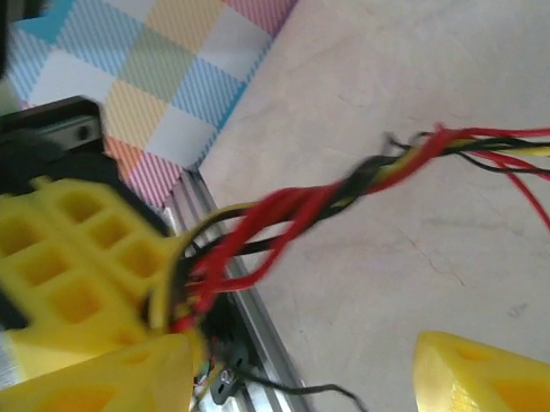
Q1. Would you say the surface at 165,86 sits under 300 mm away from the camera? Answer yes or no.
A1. no

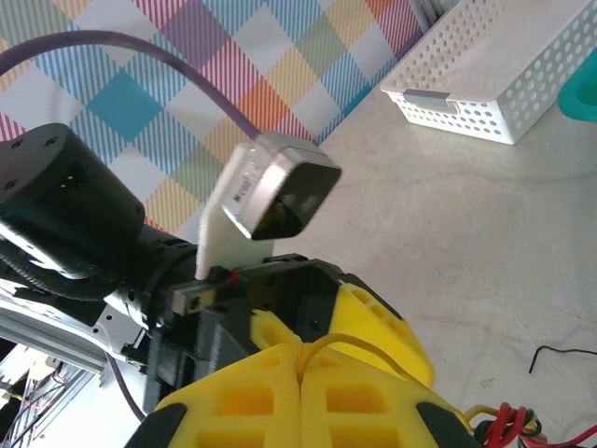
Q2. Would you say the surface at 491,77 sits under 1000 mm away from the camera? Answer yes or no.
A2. yes

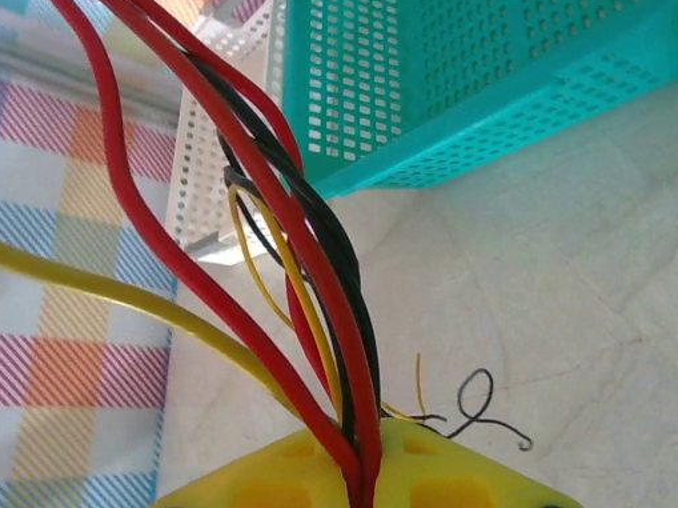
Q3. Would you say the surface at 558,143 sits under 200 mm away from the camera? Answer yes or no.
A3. no

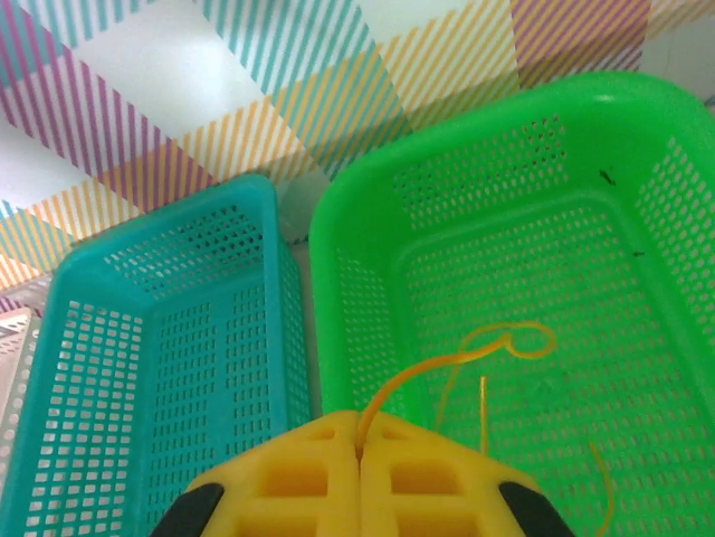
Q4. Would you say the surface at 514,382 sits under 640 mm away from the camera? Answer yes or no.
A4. yes

